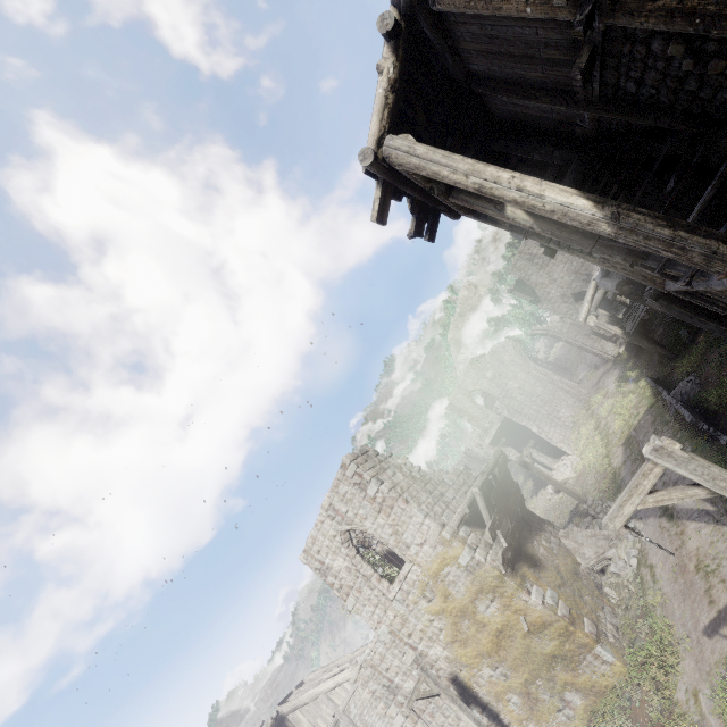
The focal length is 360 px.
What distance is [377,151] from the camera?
621 centimetres

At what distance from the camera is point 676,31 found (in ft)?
13.4

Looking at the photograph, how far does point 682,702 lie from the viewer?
8.70 m

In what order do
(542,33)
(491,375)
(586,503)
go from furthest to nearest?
(491,375)
(586,503)
(542,33)

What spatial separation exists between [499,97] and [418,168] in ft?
11.8

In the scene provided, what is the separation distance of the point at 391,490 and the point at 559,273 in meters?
26.7

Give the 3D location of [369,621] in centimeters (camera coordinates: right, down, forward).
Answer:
(27, 1108, 1559)

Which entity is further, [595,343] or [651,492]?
[595,343]

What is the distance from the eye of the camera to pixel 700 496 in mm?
4824

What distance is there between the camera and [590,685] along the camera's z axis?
11508 millimetres

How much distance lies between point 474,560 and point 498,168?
42.0 ft

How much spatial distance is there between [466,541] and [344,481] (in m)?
5.34

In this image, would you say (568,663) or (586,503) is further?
(586,503)

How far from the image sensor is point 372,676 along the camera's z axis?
17.3m

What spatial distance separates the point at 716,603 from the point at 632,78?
1204 cm

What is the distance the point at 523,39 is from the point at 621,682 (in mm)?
16300

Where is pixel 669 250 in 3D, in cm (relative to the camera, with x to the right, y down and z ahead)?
(365, -135, 434)

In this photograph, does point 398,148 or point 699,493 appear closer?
point 699,493

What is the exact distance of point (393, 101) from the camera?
604cm

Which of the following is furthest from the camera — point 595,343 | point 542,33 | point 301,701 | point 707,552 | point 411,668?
point 595,343

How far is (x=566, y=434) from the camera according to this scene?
100 feet

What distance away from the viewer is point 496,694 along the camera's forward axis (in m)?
13.0

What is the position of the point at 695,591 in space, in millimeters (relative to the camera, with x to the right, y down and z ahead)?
(9162, 6280, 10023)
